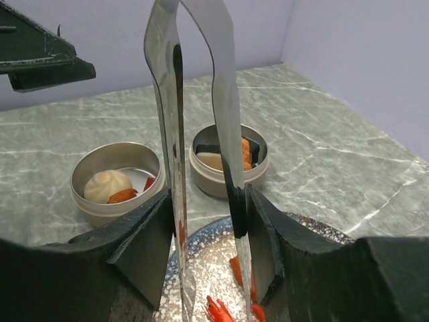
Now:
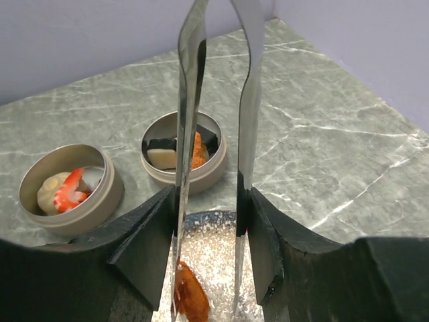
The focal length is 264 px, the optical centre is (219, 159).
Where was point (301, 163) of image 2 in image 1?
[329, 177]
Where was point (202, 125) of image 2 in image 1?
[244, 135]
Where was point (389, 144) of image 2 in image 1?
[398, 167]
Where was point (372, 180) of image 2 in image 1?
[391, 194]
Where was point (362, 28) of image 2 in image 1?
[366, 74]
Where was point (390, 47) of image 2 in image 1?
[392, 90]
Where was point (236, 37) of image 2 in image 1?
[252, 74]
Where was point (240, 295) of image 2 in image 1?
hidden
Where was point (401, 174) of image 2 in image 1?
[413, 191]
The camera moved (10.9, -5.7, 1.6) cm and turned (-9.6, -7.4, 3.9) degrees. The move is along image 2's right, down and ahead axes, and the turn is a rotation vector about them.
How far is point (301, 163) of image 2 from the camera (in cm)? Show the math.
Match in image 1: (329, 177)
Lens distortion: small
Corrected for the turn = (329, 177) rotated by (9.6, 7.4, -3.9) degrees = (372, 123)
Disparity in x = 372 - 301 = 71 px
Pixels from centre = 372 - 219 = 153 px
Depth = (focal length * move right - pixels from centre * move ahead) / disparity = (264 * 10.9 - 153 * 1.6) / 71 = (2877.6 - 244.8) / 71 = 2632.8 / 71 = 37.1 cm
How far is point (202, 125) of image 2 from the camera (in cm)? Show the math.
Match in image 1: (244, 135)
Lens distortion: small
Corrected for the turn = (244, 135) rotated by (9.6, 7.4, -3.9) degrees = (277, 85)
Disparity in x = 277 - 202 = 75 px
Pixels from centre = 277 - 219 = 58 px
Depth = (focal length * move right - pixels from centre * move ahead) / disparity = (264 * 10.9 - 58 * 1.6) / 75 = (2877.6 - 92.8) / 75 = 2784.8 / 75 = 37.1 cm
